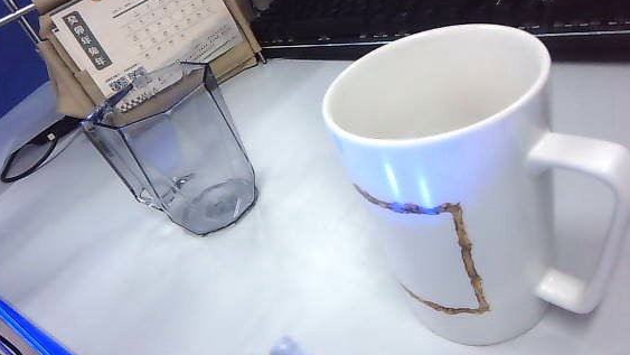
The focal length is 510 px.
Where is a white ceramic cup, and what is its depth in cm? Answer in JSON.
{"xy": [451, 178], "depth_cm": 16.7}
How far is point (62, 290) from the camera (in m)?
0.371
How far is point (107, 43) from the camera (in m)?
0.520
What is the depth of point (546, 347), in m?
0.220
